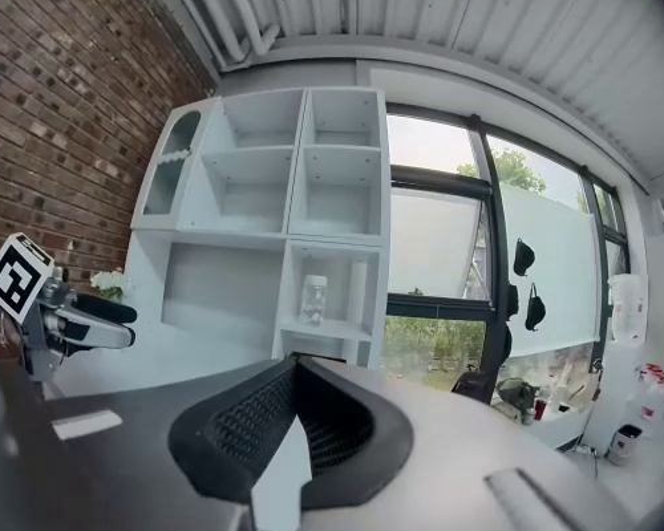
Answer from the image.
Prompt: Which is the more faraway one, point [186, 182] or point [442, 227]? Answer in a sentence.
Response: Between point [186, 182] and point [442, 227], the one lying at greater depth is point [442, 227].

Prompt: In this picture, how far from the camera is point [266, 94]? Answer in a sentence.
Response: The distance from the camera to point [266, 94] is 64.3 cm.

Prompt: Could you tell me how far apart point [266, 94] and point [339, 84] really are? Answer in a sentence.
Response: The direct distance between point [266, 94] and point [339, 84] works out to 67.5 cm.

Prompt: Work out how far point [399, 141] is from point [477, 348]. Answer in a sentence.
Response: As the crow flies, point [399, 141] to point [477, 348] is 157.4 cm.

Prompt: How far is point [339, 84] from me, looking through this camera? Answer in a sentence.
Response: The depth of point [339, 84] is 102.4 cm.

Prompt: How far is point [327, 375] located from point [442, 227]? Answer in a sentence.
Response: The Euclidean distance from point [327, 375] to point [442, 227] measures 149.7 cm.

